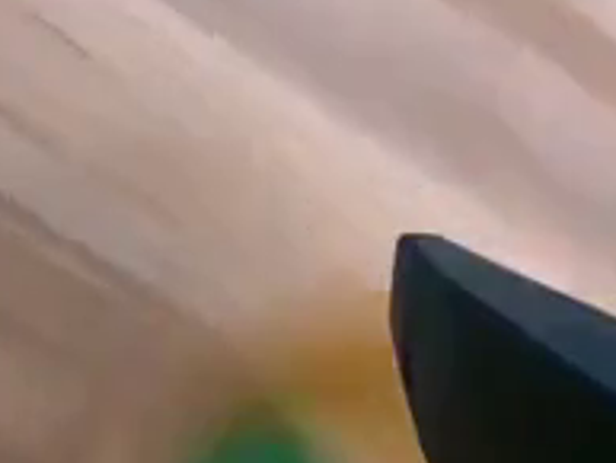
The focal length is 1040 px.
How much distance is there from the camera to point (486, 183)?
26.7 cm

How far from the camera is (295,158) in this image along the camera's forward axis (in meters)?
0.249

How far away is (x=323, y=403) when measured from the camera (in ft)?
0.806

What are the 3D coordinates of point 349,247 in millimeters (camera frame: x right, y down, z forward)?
(8, 3, 252)

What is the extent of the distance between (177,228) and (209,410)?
1.59 inches

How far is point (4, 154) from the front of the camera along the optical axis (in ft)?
0.736

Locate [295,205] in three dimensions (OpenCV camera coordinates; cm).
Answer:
(-0.4, -0.6, 24.8)

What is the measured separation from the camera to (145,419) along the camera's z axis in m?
0.230

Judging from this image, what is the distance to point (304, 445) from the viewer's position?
0.243 m

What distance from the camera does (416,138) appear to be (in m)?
0.261

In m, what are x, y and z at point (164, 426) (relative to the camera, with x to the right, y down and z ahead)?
(-0.032, 0.042, 0.232)

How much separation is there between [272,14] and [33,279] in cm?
8.6

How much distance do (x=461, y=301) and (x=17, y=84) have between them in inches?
6.17

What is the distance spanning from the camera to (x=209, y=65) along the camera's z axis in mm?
244

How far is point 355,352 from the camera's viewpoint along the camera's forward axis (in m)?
0.250
